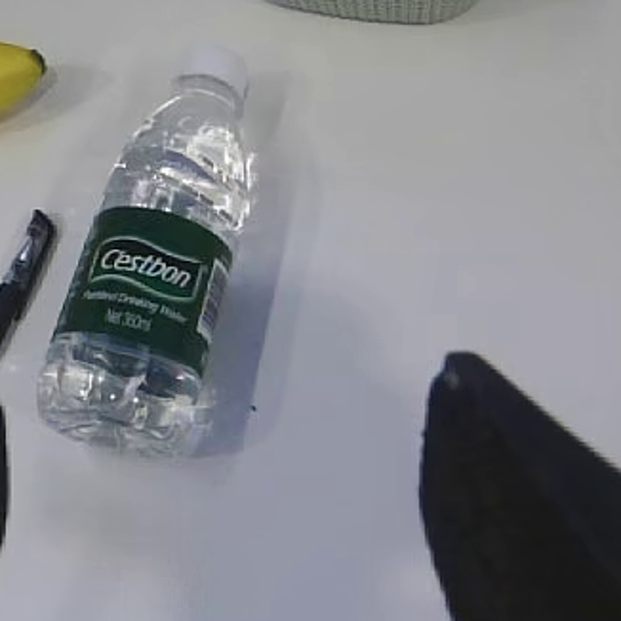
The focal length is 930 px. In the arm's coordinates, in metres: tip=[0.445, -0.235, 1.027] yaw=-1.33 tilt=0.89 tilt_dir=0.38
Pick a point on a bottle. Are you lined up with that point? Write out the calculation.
Bottle: pixel (119, 385)
Where the gripper would land if lowered vertically: (312, 551)
Error right in the picture ≈ -0.063 m
Error up in the picture ≈ 0.053 m
Picture right, in the arm's axes = (cos(yaw), sin(yaw)) = (cos(-1.33), sin(-1.33)) = (0.238, -0.971)
Picture up, in the arm's axes = (-sin(yaw), cos(yaw)) = (0.971, 0.238)
Move = error right * picture right + error up * picture up = -0.063 * (0.238, -0.971) + 0.053 * (0.971, 0.238) = (0.036, 0.074) m
Goal = tip + move = (0.445, -0.235) + (0.036, 0.074) = (0.481, -0.161) m
Length of the move = sqrt(0.036^2 + 0.074^2) = 0.082 m
Lined up (within 0.02 m)? 0.082 >= 0.02, so no
